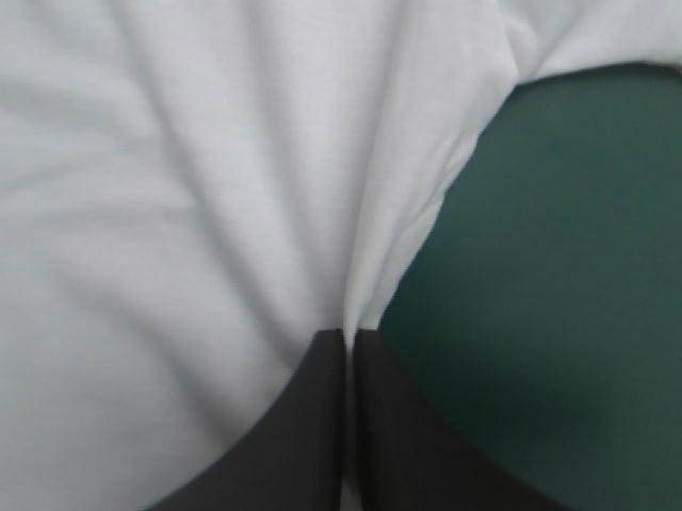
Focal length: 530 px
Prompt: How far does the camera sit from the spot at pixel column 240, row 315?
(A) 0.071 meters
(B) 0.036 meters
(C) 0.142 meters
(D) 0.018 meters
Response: (C)

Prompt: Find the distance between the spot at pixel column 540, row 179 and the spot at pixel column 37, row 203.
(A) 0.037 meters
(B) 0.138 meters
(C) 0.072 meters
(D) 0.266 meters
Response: (B)

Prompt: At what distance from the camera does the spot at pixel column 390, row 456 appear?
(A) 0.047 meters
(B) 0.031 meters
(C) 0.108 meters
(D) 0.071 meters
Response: (D)

